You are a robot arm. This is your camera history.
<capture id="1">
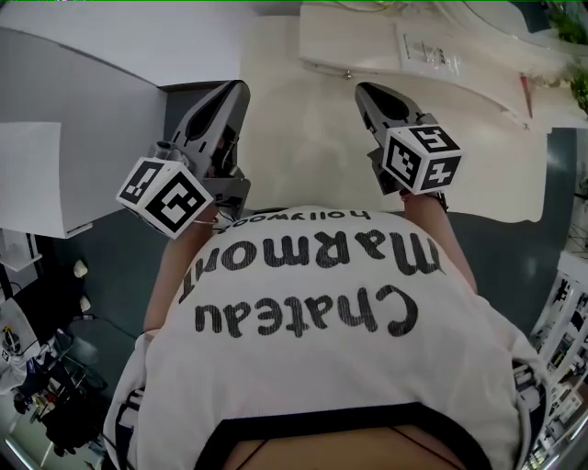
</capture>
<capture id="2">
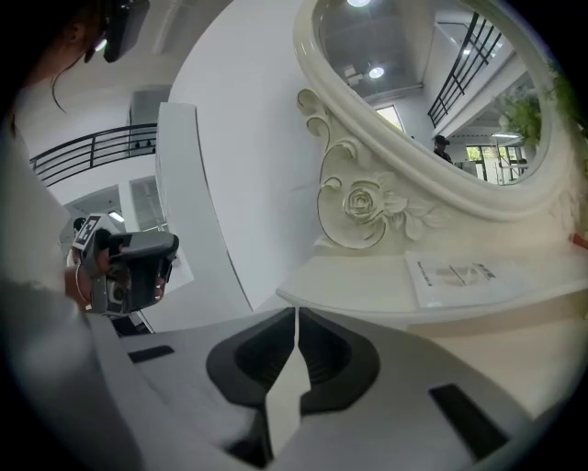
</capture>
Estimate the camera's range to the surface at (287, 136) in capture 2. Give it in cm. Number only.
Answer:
32.7
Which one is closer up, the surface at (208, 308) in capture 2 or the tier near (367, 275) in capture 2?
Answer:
tier near (367, 275) in capture 2
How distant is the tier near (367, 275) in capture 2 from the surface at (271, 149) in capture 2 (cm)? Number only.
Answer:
41.4
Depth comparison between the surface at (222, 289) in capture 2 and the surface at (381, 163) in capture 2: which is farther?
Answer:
surface at (222, 289) in capture 2
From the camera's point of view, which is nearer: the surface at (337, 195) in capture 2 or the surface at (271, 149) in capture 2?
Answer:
surface at (337, 195) in capture 2
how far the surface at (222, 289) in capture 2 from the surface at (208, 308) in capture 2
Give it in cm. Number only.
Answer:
14.3
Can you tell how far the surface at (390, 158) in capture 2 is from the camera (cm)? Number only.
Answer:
15.5
